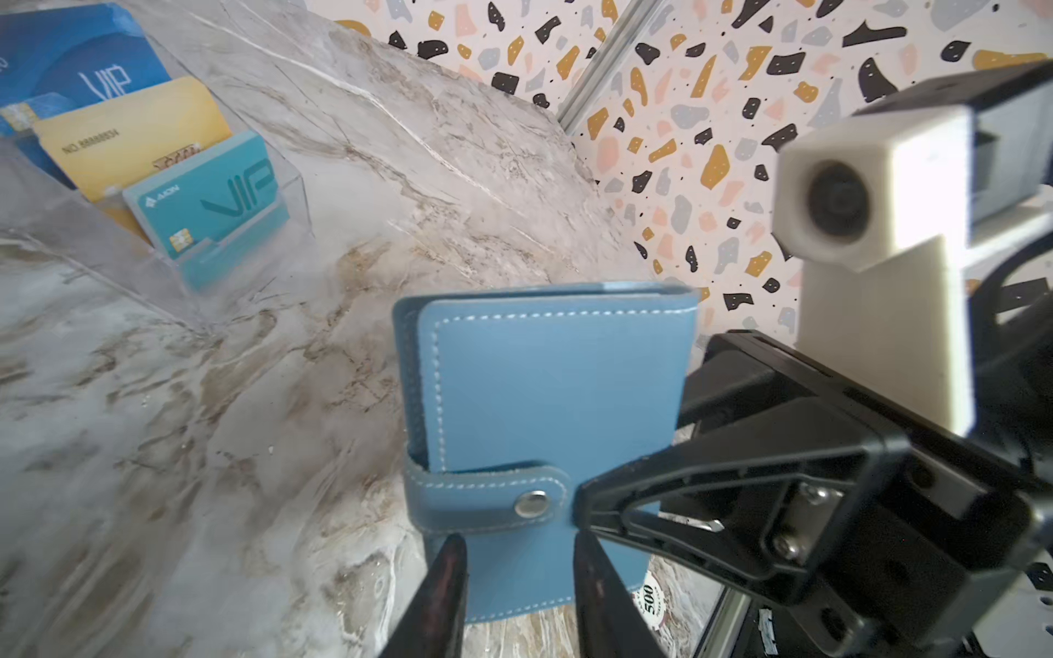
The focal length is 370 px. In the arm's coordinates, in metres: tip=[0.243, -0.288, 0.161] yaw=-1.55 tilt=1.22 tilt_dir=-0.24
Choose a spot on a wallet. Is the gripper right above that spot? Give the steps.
Wallet: at (541, 398)
Where the gripper would land: (350, 613)
Gap right in the image ≈ -0.007 m, ignoring height (the point only appears right of the landing spot because of the viewpoint)
Gap up in the image ≈ 0.031 m
Image right, in the arm's axes = (cos(yaw), sin(yaw)) = (cos(-1.55), sin(-1.55)) = (0.021, -1.000)
Image up, in the arm's axes = (-sin(yaw), cos(yaw)) = (1.000, 0.021)
Move = gap right * image right + gap up * image up = -0.007 * (0.021, -1.000) + 0.031 * (1.000, 0.021) = (0.031, 0.008) m
Goal = tip + move = (0.243, -0.288) + (0.031, 0.008) = (0.274, -0.280) m
Length of the move = sqrt(0.031^2 + 0.008^2) = 0.032 m
Lined up (within 0.02 m)? 0.032 >= 0.02, so no
